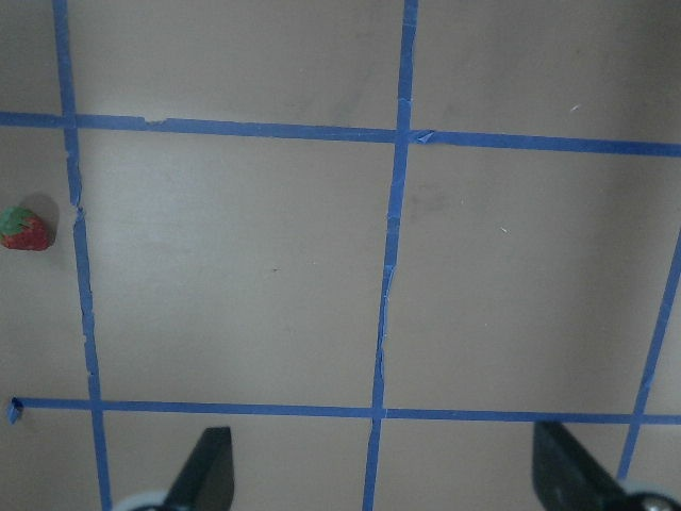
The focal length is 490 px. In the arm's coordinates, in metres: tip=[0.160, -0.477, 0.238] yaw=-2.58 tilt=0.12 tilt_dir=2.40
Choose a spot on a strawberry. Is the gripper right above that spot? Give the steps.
Strawberry: pixel (22, 229)
Where the gripper would land: (349, 263)
Error right in the picture ≈ -0.234 m
Error up in the picture ≈ 0.040 m
Picture right, in the arm's axes = (cos(yaw), sin(yaw)) = (cos(-2.58), sin(-2.58)) = (-0.846, -0.533)
Picture up, in the arm's axes = (-sin(yaw), cos(yaw)) = (0.533, -0.846)
Move = error right × picture right + error up × picture up = -0.234 × (-0.846, -0.533) + 0.040 × (0.533, -0.846) = (0.219, 0.091) m
New position = tip + move = (0.160, -0.477) + (0.219, 0.091) = (0.379, -0.386) m
Distance to move = √(0.219² + 0.091²) = 0.237 m
Lined up (within 0.02 m)? 0.237 ≥ 0.02, so no
